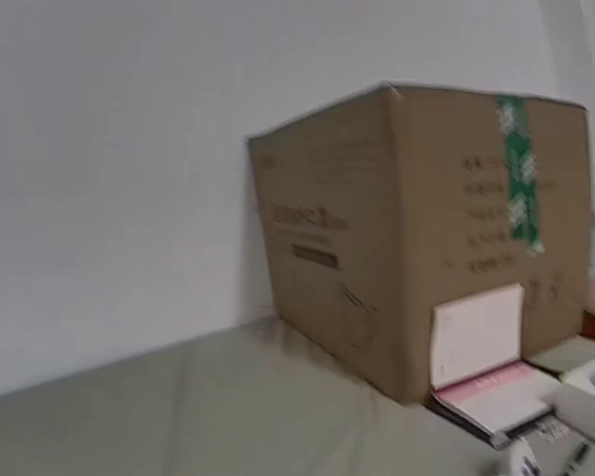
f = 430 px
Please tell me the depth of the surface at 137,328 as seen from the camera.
It's roughly 102.3 centimetres from the lens.

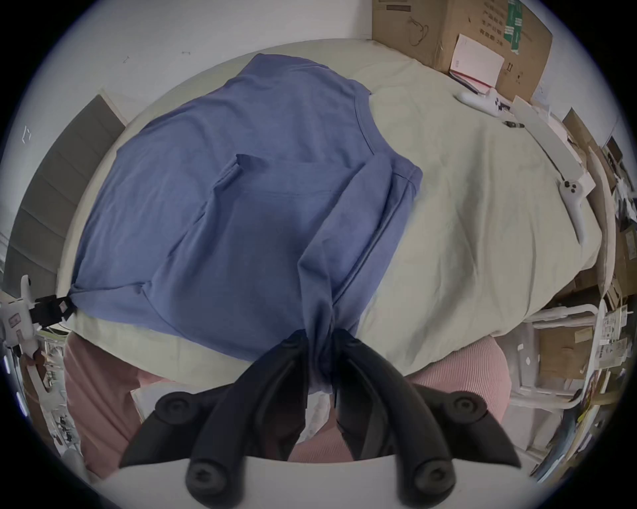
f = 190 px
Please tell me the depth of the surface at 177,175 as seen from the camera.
It's roughly 17.6 centimetres from the lens.

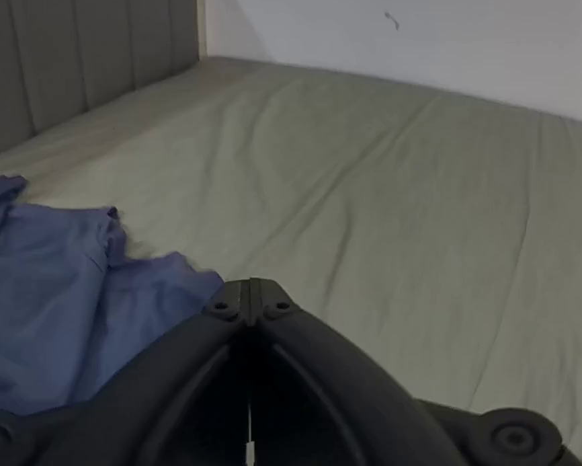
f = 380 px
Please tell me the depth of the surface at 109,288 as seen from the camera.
It's roughly 38.2 centimetres from the lens.

